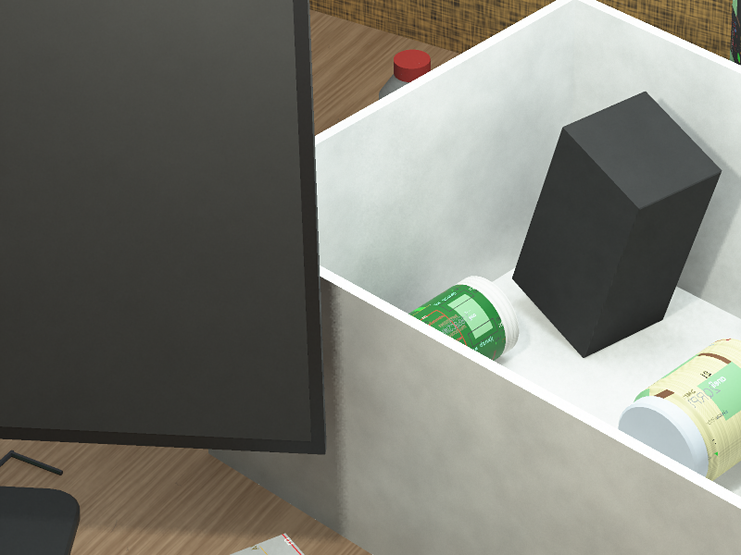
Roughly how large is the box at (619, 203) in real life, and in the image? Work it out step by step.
Actual size ≈ 19.6 cm
Opposite edges: (566, 339), (659, 106)
Apparent size = √((659 − 566)² + (339 − 106)²) = 251 px
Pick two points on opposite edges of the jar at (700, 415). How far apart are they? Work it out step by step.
Actual size ≈ 8.0 cm
Opposite edges: (670, 371), (734, 465)
Apparent size = √((734 − 670)² + (465 − 371)²) = 114 px
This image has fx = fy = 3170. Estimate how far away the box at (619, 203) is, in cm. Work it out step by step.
Distance from the camera = focal length × actual size ÷ apparent size = 3170 × 19.6 ÷ 251 = 247.5 cm
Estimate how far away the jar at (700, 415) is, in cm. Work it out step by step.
Distance from the camera = focal length × actual size ÷ apparent size = 3170 × 8.0 ÷ 114 = 222.5 cm
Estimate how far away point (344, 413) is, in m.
2.181
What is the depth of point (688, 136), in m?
2.338
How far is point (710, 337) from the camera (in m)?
2.428
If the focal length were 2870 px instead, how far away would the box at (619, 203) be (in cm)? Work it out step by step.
Distance from the camera = focal length × actual size ÷ apparent size = 2870 × 19.6 ÷ 251 = 224.1 cm
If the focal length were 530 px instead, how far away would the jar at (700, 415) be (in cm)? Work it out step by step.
Distance from the camera = focal length × actual size ÷ apparent size = 530 × 8.0 ÷ 114 = 37.2 cm
